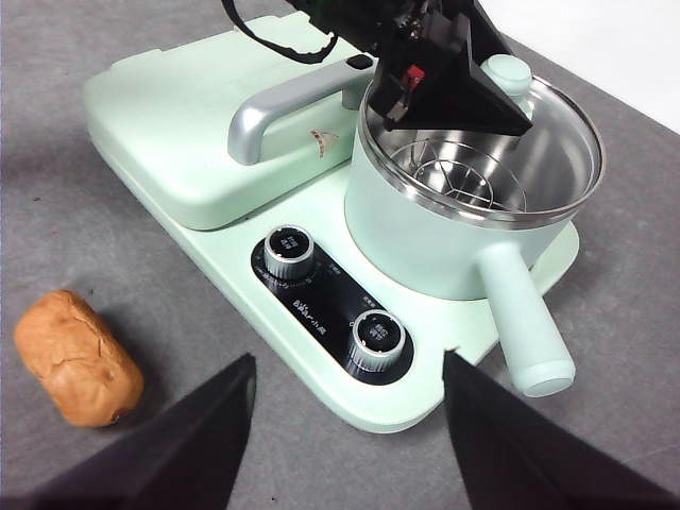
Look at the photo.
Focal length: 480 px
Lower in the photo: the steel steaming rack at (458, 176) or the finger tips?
The finger tips.
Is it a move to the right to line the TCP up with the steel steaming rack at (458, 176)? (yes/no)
Yes
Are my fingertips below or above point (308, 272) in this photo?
Below.
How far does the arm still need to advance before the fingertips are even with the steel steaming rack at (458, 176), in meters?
Roughly 0.264 m.
